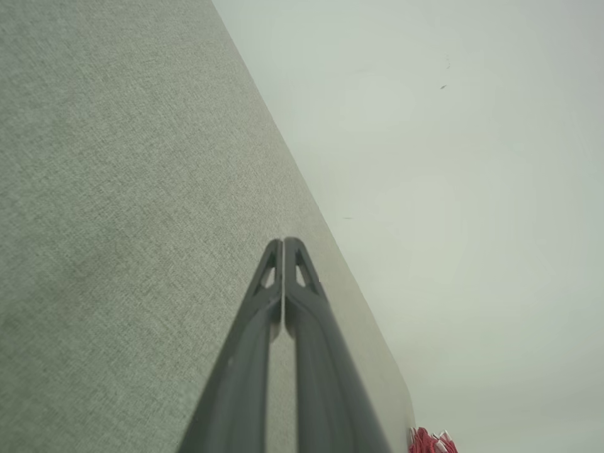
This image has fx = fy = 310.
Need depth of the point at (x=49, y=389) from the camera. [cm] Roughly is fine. Around 12 centimetres
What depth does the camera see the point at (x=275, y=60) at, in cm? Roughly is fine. Around 55 centimetres
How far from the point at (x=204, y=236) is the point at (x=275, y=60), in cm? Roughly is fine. Around 44 centimetres
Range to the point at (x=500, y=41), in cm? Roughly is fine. Around 49 centimetres
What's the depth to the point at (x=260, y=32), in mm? Around 534 millimetres
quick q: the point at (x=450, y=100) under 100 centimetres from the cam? Yep
